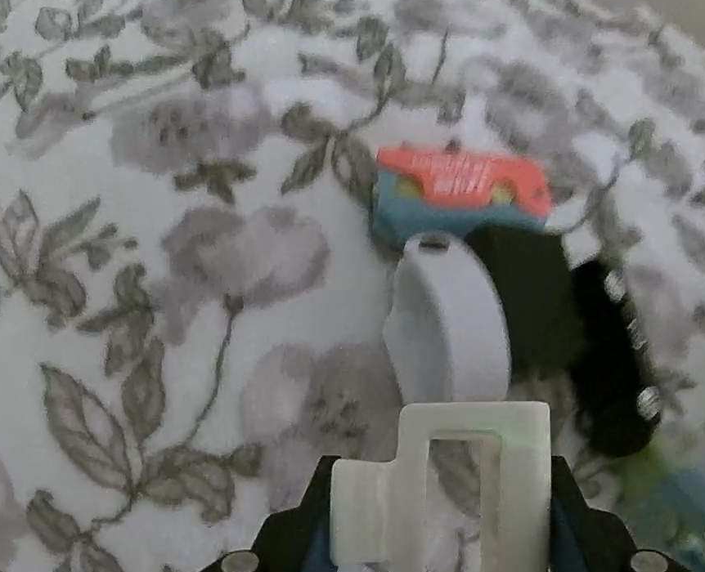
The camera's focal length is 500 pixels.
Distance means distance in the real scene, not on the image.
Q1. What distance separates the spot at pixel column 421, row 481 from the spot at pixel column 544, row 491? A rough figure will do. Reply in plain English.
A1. They're about 3 centimetres apart.

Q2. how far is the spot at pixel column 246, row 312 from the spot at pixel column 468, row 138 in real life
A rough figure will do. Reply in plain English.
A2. Roughly 13 centimetres in a straight line.

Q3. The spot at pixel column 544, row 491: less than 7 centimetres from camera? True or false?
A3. False

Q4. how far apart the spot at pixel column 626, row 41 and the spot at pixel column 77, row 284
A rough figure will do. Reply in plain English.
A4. Close to 36 centimetres.

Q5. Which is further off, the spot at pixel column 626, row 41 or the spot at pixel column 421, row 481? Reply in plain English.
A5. The spot at pixel column 626, row 41, I'd say.

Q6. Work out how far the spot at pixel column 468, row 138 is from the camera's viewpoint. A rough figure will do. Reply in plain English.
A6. About 23 centimetres from the camera.

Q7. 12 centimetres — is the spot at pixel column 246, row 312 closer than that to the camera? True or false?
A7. False

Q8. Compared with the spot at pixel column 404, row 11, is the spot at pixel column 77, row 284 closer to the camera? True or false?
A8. True

